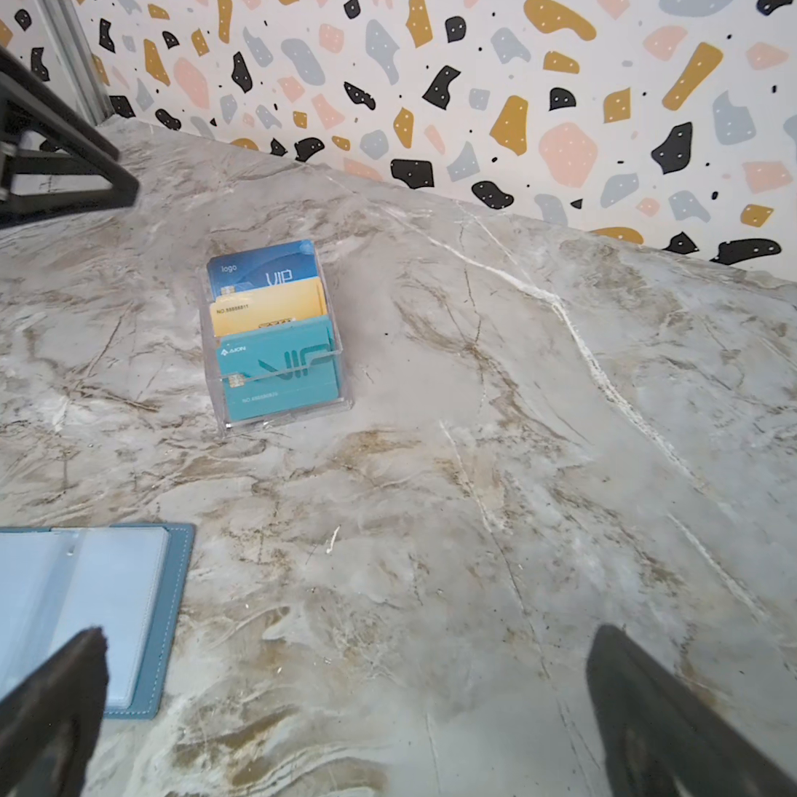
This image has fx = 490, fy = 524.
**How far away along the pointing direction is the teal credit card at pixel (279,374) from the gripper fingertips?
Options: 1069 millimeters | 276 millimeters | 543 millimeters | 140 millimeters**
276 millimeters

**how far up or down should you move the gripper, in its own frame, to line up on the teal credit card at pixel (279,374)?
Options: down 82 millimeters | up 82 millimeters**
down 82 millimeters

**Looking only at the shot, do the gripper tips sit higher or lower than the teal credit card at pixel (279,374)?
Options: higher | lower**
lower

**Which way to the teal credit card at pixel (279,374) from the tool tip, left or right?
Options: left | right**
left

